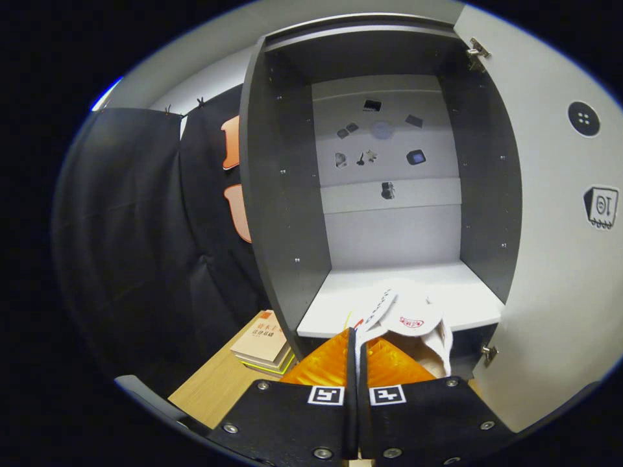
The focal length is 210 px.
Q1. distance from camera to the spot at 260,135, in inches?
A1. The spot at 260,135 sits 10.7 inches from the camera.

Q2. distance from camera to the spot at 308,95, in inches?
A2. The spot at 308,95 sits 18.1 inches from the camera.

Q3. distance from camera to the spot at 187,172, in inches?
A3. The spot at 187,172 sits 37.1 inches from the camera.

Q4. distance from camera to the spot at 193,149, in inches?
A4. The spot at 193,149 sits 36.3 inches from the camera.

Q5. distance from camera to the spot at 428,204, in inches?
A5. The spot at 428,204 sits 18.2 inches from the camera.

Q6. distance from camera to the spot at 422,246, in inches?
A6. The spot at 422,246 sits 19.2 inches from the camera.

